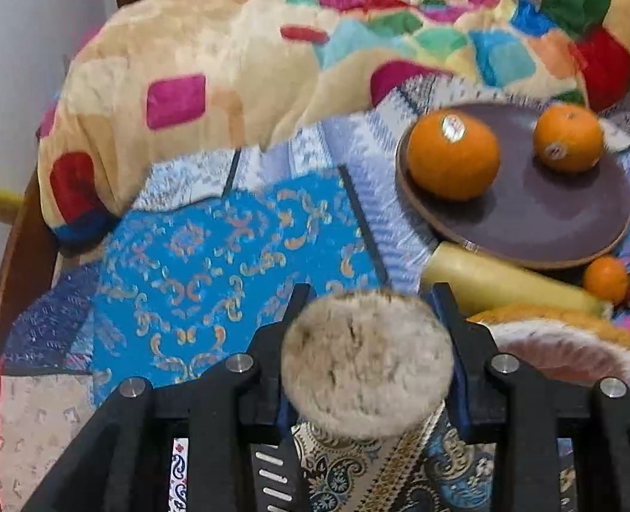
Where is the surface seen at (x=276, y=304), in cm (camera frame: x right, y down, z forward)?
(-2.4, 3.0, 22.7)

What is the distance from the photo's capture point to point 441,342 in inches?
3.23

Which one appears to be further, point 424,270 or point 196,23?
point 196,23

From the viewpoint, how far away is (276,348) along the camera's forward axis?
92 millimetres

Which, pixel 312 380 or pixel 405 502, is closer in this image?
pixel 312 380

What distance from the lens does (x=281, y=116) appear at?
43.4 cm

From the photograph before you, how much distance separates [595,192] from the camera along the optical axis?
22.6 centimetres

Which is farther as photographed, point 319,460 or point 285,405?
point 319,460

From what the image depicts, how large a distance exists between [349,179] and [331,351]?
22.1 cm

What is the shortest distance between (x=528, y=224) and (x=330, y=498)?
8.46 inches

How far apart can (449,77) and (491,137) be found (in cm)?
23.7

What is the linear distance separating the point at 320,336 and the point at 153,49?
23.03 inches

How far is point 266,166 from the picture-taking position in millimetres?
409

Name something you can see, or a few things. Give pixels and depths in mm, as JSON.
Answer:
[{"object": "brown plate", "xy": [553, 211], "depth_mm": 229}, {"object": "pomelo wedge", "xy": [558, 341], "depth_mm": 141}, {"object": "patterned bed cover", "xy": [205, 257], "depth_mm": 256}]

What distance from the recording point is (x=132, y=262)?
263 mm

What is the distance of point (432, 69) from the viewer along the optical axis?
1.313ft

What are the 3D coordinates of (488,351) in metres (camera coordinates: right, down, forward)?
(0.043, 0.026, 0.084)

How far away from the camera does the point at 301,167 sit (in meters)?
0.393
